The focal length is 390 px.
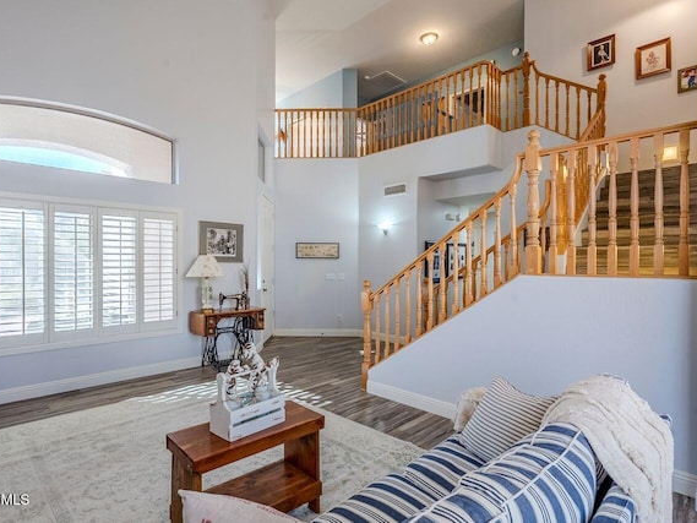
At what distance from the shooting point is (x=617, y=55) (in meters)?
5.84

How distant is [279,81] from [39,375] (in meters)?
7.74

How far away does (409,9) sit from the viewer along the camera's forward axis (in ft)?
21.9

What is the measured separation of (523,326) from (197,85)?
468 cm

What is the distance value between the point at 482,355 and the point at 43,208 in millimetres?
4324

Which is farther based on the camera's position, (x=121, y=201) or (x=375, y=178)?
(x=375, y=178)

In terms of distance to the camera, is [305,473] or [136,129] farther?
[136,129]

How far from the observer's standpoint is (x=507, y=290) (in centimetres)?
310

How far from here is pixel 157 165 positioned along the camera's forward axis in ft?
15.4

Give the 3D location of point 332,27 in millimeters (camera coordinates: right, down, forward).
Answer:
(-297, -4251, 7104)

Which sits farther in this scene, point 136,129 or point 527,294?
point 136,129

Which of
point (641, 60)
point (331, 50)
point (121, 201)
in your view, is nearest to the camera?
point (121, 201)

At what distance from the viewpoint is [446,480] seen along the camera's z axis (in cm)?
169

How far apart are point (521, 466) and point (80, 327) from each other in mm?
4421

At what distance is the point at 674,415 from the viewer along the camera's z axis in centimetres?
242

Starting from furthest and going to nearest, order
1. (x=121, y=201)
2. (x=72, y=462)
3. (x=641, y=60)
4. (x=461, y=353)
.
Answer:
(x=641, y=60), (x=121, y=201), (x=461, y=353), (x=72, y=462)

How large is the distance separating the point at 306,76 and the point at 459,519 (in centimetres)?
951

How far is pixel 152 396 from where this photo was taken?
3857mm

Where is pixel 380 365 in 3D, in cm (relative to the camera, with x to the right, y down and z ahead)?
(32, 106, 399)

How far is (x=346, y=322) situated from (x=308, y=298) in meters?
0.83

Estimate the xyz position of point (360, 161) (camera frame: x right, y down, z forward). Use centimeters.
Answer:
(21, -183, 713)

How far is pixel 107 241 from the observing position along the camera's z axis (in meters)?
4.18

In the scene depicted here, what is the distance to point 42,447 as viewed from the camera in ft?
9.11
